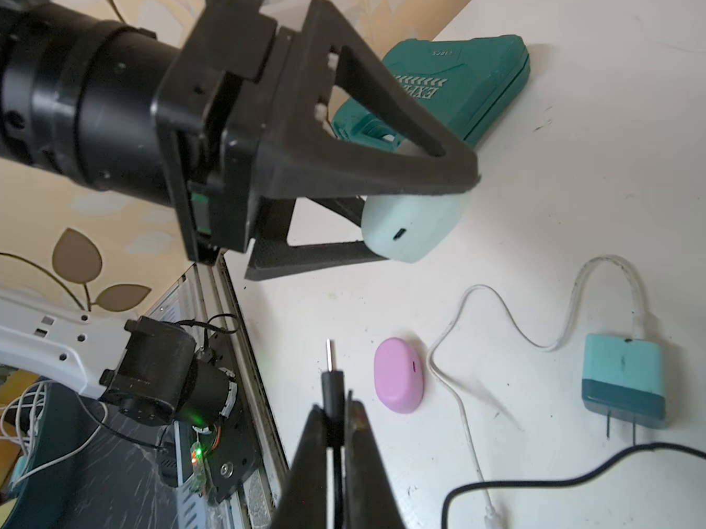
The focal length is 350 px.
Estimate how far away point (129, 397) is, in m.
0.322
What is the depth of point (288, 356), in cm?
42.4
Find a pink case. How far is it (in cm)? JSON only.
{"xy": [396, 360], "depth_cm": 31.6}
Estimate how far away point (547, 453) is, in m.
0.242
